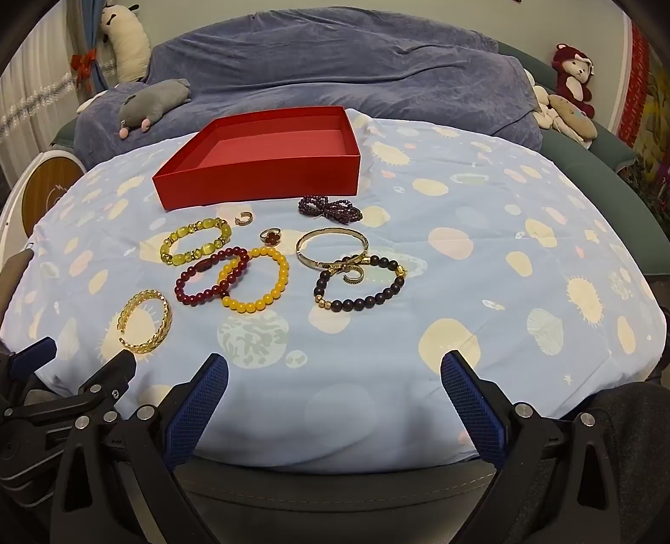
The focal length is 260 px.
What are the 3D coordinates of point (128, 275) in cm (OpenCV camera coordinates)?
(-21.1, 0.1, 21.1)

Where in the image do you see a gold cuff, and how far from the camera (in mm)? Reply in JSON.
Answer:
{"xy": [146, 319], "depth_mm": 179}

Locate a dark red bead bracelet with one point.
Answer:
[213, 274]

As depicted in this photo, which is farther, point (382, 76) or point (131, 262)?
point (382, 76)

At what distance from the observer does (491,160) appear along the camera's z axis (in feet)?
1.301

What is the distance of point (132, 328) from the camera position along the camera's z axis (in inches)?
6.79

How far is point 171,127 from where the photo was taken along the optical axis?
0.821 metres

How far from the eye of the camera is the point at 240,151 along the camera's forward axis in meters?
0.387

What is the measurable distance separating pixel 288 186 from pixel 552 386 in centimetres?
31.1

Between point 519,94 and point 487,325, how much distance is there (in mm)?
1441

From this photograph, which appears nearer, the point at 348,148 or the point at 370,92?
the point at 348,148

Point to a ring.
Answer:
(271, 237)

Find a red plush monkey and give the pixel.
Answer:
(572, 76)

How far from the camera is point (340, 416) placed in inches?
5.49

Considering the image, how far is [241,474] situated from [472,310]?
199 mm

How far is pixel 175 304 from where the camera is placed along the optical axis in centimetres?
19.1

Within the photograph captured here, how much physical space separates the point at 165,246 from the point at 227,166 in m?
0.106

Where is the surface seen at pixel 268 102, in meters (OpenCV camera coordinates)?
(-0.251, -0.649, 0.841)

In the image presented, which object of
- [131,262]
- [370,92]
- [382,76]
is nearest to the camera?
[131,262]

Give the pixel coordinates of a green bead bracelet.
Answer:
(196, 247)

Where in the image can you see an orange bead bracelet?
(256, 280)

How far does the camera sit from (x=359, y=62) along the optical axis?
100.5 centimetres

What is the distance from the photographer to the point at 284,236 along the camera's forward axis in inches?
9.56
